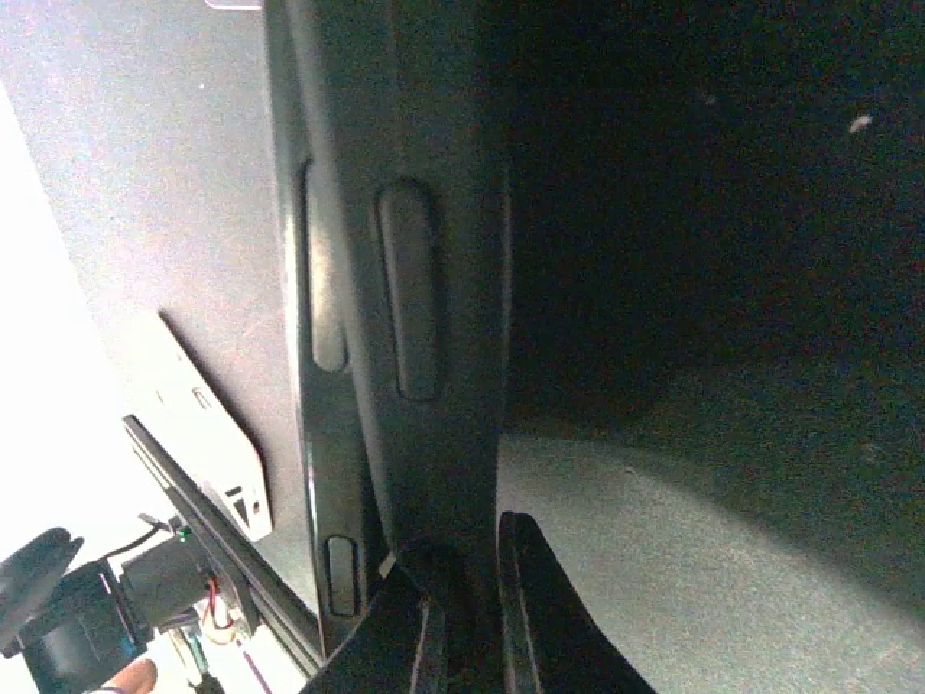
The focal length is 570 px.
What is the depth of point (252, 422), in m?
0.280
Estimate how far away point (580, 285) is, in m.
0.098
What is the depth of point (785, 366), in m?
0.076
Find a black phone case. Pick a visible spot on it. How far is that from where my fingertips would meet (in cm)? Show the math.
Where the fingertips would meet: pixel (473, 545), depth ≈ 9.6 cm
Black phone case: pixel (419, 289), depth ≈ 5.0 cm
Forward = object depth − fingertip depth = 5.0 − 9.6 = -4.6 cm
Right of the fingertips ≈ -0.6 cm
Down from the fingertips ≈ -3.9 cm
Total distance = √(forward² + right² + down²) = √((-4.6)² + (-0.6)² + (-3.9)²) = 6.1 cm
